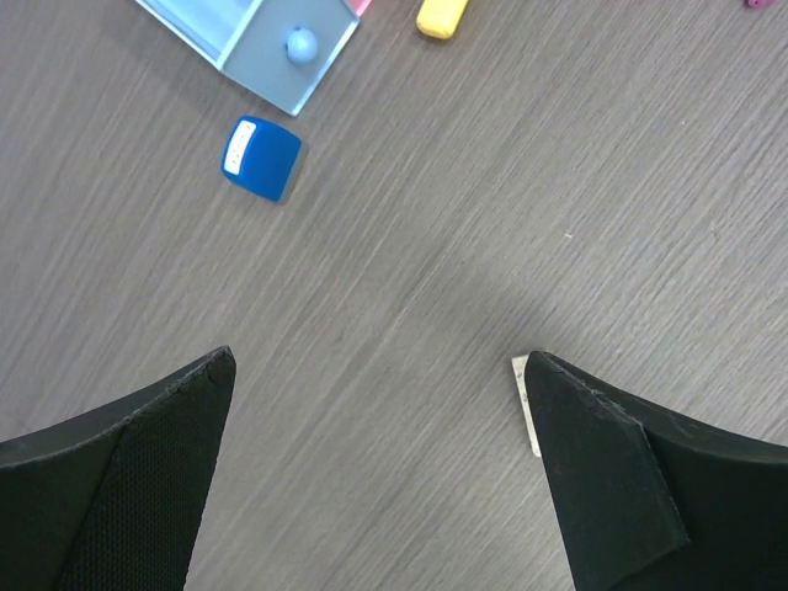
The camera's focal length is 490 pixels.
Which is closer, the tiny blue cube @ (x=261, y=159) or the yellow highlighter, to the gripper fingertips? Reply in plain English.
The tiny blue cube, it's closer.

